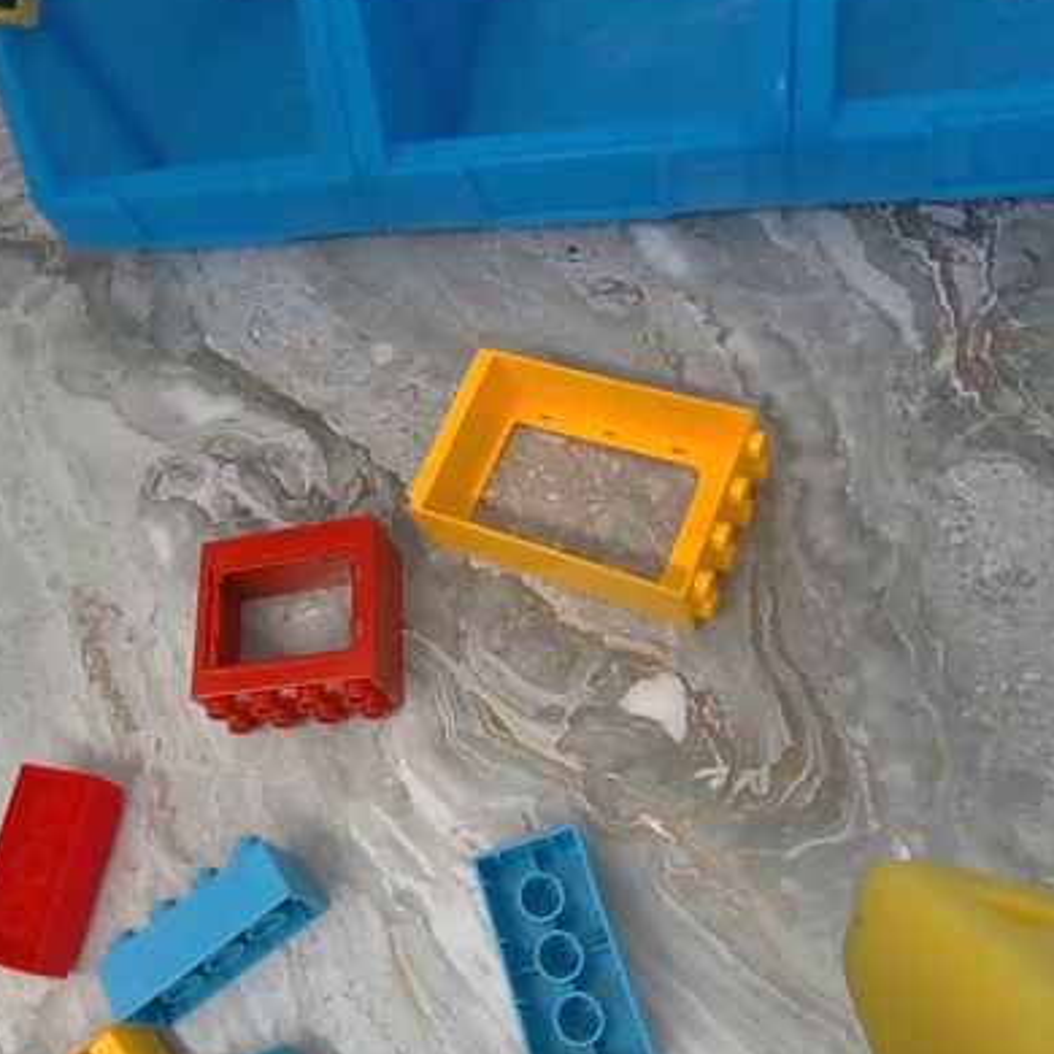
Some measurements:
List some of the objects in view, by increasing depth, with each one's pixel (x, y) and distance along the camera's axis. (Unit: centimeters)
- blue toy brick: [198, 944]; 30.6 cm
- red toy brick: [366, 679]; 33.0 cm
- yellow toy brick: [725, 444]; 33.5 cm

